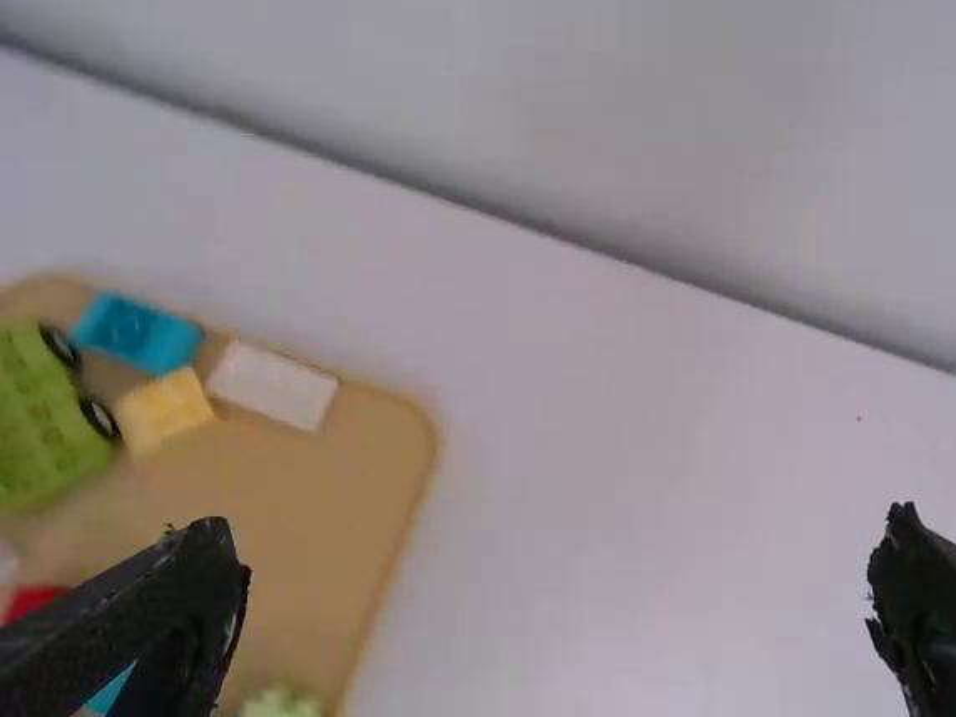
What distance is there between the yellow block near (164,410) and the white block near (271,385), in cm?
5.4cm
